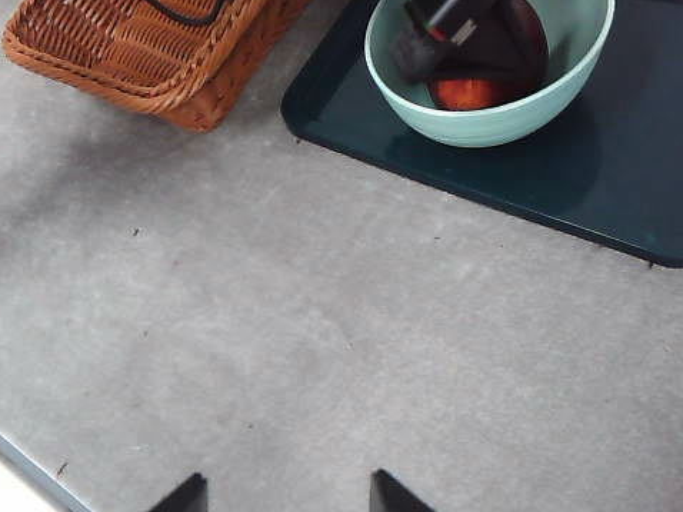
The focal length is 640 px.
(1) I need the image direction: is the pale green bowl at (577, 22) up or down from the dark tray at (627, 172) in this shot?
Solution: up
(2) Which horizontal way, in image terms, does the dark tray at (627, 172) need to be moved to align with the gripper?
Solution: left
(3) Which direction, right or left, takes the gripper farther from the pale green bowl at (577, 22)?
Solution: left
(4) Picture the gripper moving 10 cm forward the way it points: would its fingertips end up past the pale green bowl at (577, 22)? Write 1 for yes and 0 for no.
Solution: 0
